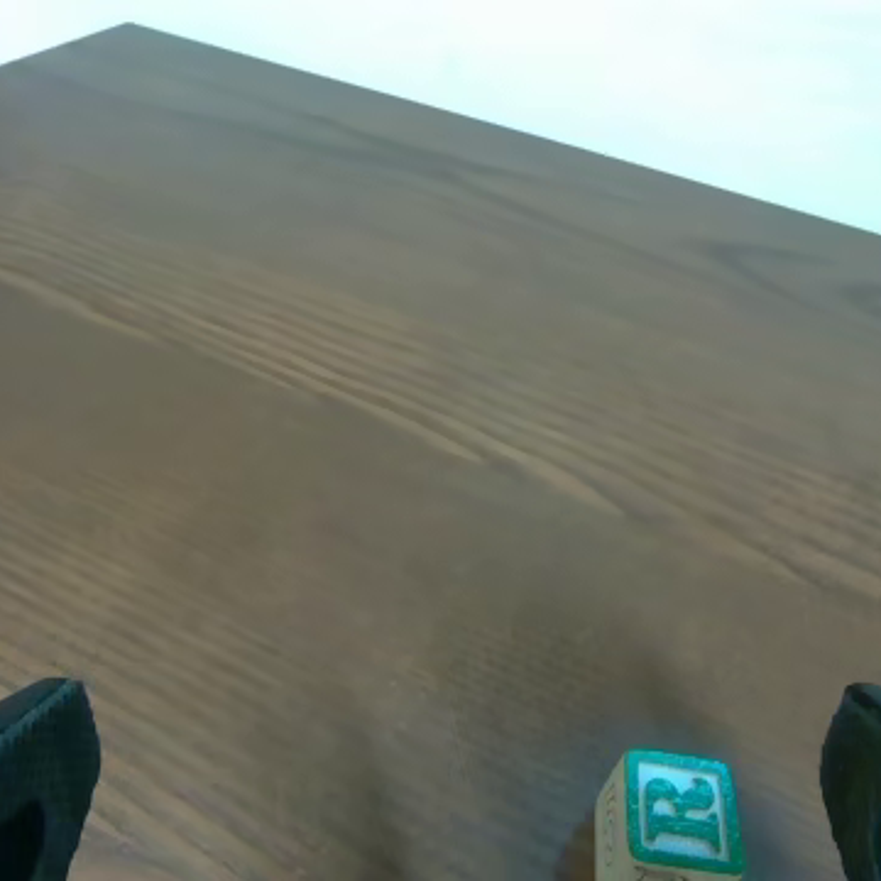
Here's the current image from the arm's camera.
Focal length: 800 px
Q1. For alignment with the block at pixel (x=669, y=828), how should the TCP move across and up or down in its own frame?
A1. Move 5.5 centimeters to the right and 10.4 centimeters down.

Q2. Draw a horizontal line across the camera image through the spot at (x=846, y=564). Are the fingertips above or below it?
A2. The fingertips appear below the spot at (x=846, y=564) in the camera image.

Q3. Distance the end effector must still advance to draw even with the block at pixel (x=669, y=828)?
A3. 6.6 centimeters more.

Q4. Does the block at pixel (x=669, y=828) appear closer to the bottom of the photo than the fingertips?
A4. Yes.

